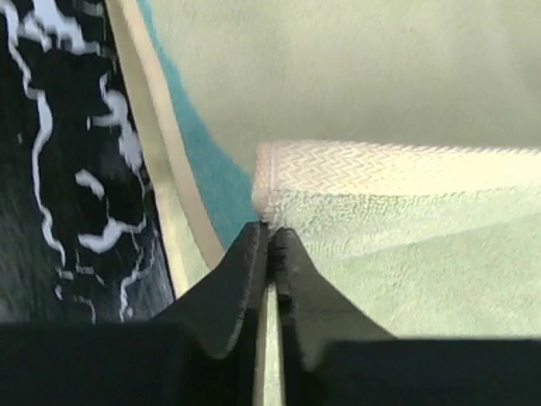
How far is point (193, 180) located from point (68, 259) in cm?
5.5

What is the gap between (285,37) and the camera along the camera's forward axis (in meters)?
0.219

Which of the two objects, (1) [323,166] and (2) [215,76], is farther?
(2) [215,76]

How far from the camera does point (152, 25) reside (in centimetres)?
20.0

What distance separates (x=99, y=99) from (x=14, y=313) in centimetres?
8.2

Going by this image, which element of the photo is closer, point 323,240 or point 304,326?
point 304,326

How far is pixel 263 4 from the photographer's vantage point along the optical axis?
21.4 centimetres

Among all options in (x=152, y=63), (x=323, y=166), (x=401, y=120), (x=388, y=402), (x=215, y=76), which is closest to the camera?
(x=388, y=402)

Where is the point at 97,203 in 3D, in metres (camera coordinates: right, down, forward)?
(-0.063, 0.000, 0.203)

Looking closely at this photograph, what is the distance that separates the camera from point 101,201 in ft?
0.667

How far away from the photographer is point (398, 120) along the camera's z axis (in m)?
0.238

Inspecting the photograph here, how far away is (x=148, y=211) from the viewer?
21.0 cm

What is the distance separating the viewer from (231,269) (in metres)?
0.109

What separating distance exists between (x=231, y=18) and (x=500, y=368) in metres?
0.198

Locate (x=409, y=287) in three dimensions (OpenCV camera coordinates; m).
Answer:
(0.064, 0.039, 0.254)

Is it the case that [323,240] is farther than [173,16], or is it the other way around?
[173,16]

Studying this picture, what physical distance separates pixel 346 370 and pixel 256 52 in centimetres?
19.5

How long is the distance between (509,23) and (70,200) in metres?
0.213

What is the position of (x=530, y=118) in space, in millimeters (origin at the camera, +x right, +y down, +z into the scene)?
(124, -40, 257)

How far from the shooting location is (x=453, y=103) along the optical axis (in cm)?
24.7

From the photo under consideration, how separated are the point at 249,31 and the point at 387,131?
73 millimetres

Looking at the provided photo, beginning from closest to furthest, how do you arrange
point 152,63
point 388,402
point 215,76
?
point 388,402 < point 152,63 < point 215,76

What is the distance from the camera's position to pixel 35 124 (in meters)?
0.192
